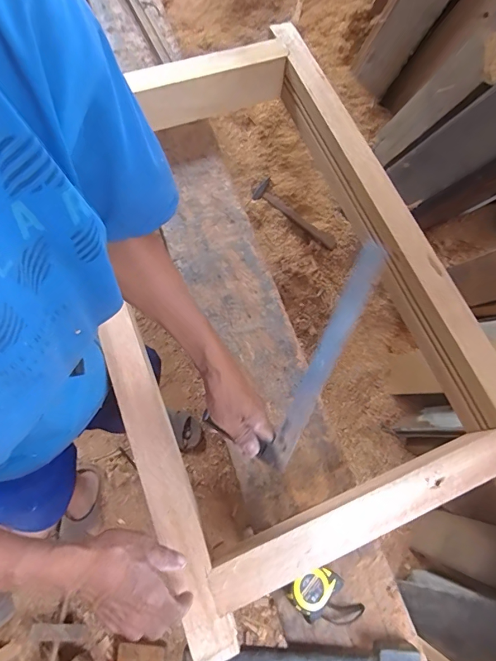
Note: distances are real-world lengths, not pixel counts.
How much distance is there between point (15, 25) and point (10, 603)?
1305mm

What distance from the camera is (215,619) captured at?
1.624ft

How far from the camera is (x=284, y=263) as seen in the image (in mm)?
1125

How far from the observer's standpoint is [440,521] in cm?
95.1

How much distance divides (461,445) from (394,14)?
962mm

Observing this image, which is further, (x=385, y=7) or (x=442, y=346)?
(x=385, y=7)

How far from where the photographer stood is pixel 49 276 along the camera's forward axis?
337 mm

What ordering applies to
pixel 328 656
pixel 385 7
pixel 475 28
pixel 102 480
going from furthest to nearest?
1. pixel 102 480
2. pixel 385 7
3. pixel 475 28
4. pixel 328 656

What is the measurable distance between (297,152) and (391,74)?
28.9cm

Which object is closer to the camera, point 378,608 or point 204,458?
point 378,608

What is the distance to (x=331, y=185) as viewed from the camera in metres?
0.833

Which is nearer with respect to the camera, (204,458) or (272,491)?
(272,491)

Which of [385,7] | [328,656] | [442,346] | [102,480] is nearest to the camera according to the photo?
[328,656]

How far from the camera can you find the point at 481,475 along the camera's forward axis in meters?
0.572

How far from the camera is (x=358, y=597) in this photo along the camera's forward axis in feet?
1.967

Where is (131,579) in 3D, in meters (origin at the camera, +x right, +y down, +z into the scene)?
(-0.121, 0.258, 0.415)

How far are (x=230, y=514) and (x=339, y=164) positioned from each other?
945mm

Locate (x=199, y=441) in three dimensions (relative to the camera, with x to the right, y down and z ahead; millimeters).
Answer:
(-153, 348, 1254)

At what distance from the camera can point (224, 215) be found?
2.657ft

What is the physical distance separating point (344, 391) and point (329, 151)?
619 millimetres

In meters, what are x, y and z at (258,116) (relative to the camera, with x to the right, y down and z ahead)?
(0.029, -0.602, 1.128)

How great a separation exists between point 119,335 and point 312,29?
102.7 cm

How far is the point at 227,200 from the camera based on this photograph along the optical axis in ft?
2.701
